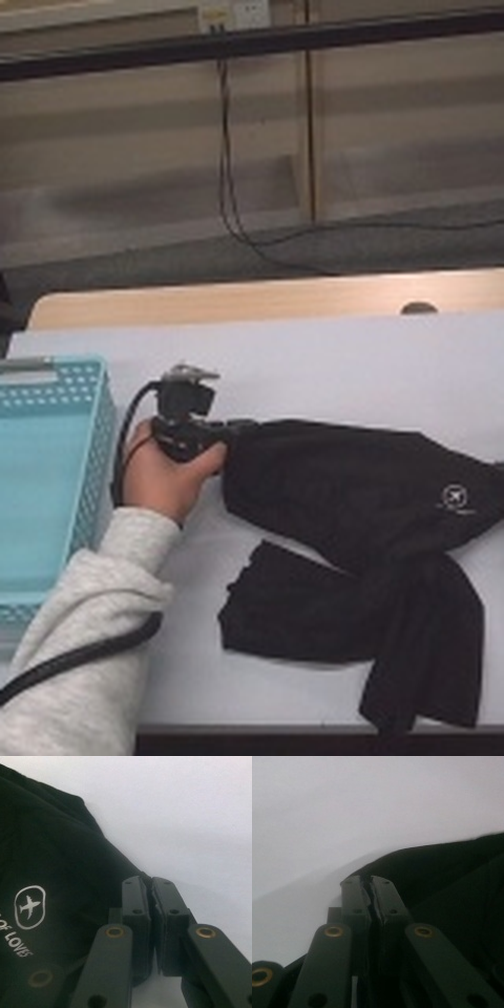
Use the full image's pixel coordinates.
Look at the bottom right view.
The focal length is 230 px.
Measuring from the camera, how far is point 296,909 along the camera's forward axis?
122 millimetres

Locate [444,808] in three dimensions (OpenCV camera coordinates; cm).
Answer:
(6.4, -7.2, 23.4)

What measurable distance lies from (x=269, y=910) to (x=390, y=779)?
0.566ft

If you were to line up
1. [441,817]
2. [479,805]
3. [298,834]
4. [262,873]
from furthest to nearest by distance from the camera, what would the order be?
1. [479,805]
2. [441,817]
3. [298,834]
4. [262,873]

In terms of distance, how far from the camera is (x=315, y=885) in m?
0.135

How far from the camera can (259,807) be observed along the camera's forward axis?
0.148 m

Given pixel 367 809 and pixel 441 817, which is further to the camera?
pixel 441 817

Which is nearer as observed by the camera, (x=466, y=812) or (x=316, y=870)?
(x=316, y=870)

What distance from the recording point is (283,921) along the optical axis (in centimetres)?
11.6

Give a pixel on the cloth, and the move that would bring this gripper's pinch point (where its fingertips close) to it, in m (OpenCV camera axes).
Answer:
(488, 893), offset (0.095, 0.001, 0.082)

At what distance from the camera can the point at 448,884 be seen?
7.15 inches

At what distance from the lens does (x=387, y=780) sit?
22.1 centimetres

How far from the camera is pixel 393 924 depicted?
0.079 m

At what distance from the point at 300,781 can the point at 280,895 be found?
104 mm

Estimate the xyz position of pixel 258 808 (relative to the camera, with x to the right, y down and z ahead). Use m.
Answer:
(-0.082, -0.051, 0.147)

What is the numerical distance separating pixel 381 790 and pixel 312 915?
0.139m

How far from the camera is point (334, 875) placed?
14.4cm

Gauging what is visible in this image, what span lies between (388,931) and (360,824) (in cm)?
11.6
